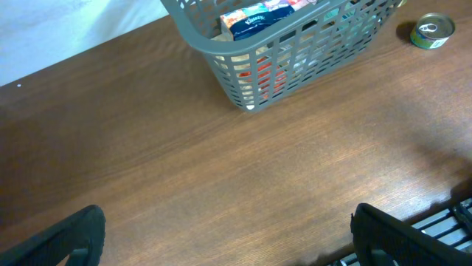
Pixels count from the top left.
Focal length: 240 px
Width across the can seen at <433, 30>, please. Something like 73 millimetres.
Depth comparison between the can seen at <433, 30> and the container seen at <296, 63>: which is farther? I think the can.
